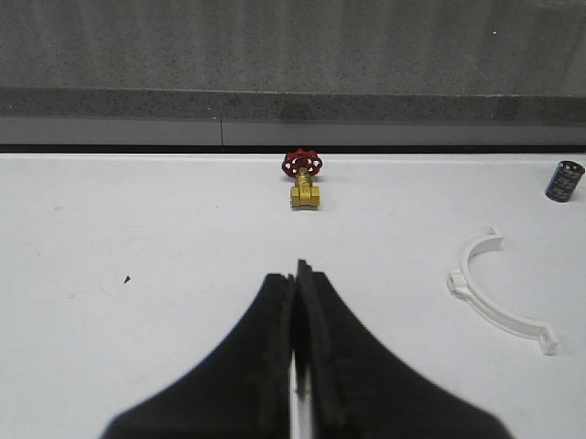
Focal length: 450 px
- Which is more close to camera, point (211, 296) or point (434, 77)?
- point (211, 296)
- Find the depth of point (452, 418). (Unit: centimetres) Round it. Spell it out.
- six centimetres
- Does the camera see point (472, 209) at a greater distance than point (102, 309)?
- yes
- Depth of point (340, 177) from the viewer? (Unit: centimetres) Round it. Spell it out.
- sixty centimetres
